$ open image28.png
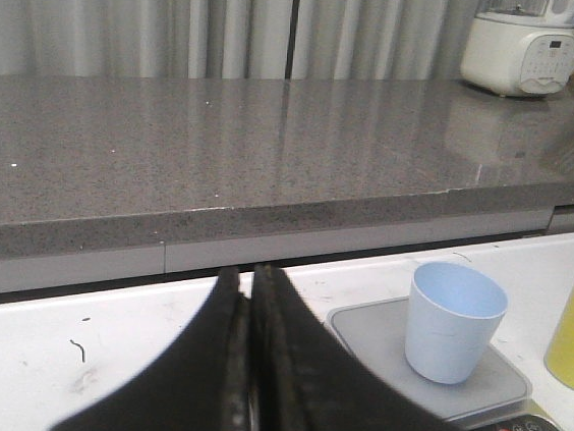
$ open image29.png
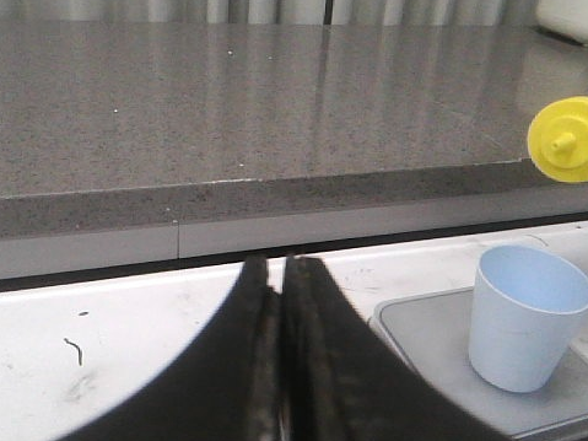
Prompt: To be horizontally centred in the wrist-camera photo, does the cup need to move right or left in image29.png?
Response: Left.

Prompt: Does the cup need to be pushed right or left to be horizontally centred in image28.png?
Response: Left.

